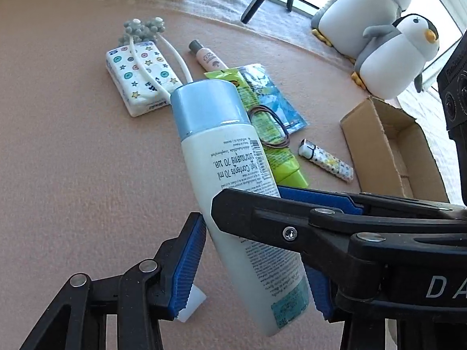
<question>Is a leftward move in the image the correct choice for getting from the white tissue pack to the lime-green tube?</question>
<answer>no</answer>
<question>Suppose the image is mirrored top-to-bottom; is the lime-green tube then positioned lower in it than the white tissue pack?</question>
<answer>no</answer>
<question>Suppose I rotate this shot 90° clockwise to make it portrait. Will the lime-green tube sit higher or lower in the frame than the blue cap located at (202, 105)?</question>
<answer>lower</answer>
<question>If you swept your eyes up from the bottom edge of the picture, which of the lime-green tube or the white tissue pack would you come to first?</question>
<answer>the lime-green tube</answer>
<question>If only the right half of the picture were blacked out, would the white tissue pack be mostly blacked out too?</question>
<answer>no</answer>
